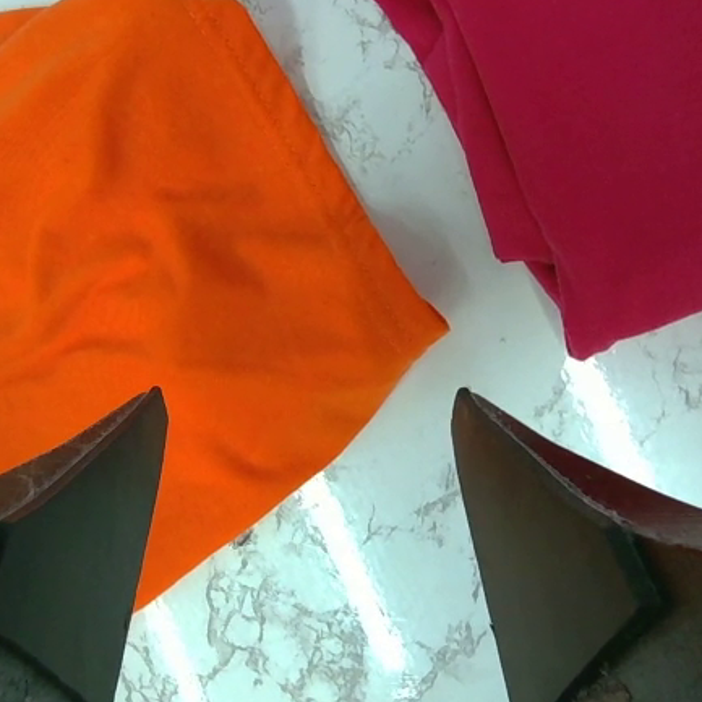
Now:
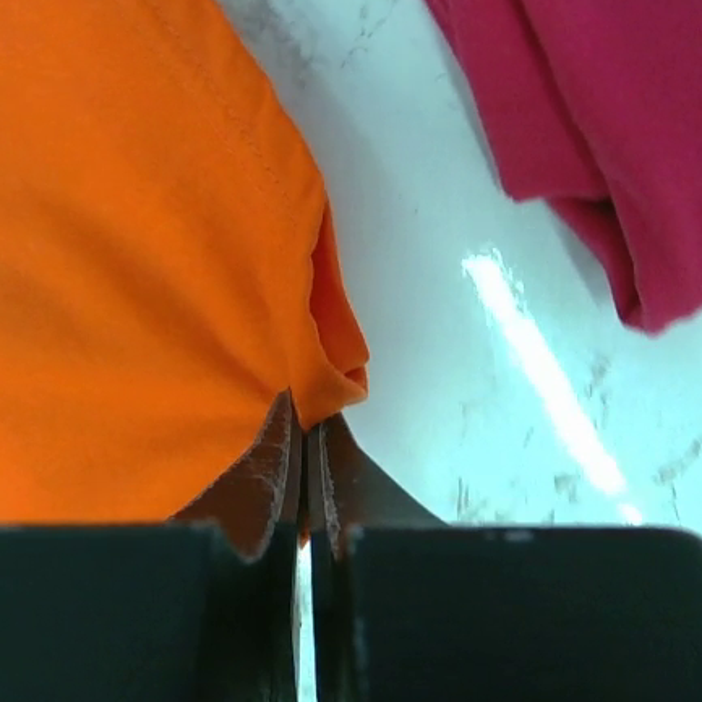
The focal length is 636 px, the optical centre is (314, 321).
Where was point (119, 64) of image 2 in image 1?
[245, 150]
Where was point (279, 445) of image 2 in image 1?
on the gripper
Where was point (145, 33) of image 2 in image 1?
[264, 132]
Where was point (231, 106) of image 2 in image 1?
[314, 182]
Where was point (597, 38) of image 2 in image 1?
[546, 160]
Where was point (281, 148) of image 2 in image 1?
[344, 212]
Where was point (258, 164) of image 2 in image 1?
[327, 222]
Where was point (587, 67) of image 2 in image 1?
[538, 177]
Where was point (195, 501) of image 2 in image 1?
on the gripper
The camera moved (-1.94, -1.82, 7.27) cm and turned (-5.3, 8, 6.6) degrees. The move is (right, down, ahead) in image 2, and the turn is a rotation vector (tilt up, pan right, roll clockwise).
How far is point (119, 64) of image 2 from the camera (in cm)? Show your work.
Same point in image 1: (245, 150)
Lens distortion: small
Without the rotation = (245, 150) rotated by (5.3, -8, -6.6) degrees = (126, 94)
Disparity in y = 94 - 64 = 30 px
Pixels from centre = 94 - 321 = -227 px
Depth = (focal length * move down - pixels from centre * move ahead) / disparity = (636 * (-1.82) - (-227) * 7.27) / 30 = (-1157.52 - (-1650.29)) / 30 = 492.77 / 30 = 16.4 cm
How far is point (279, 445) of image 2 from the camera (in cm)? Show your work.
Same point in image 1: it moves with the camera, so can't triangulate
Estimated depth: about 10.9 cm
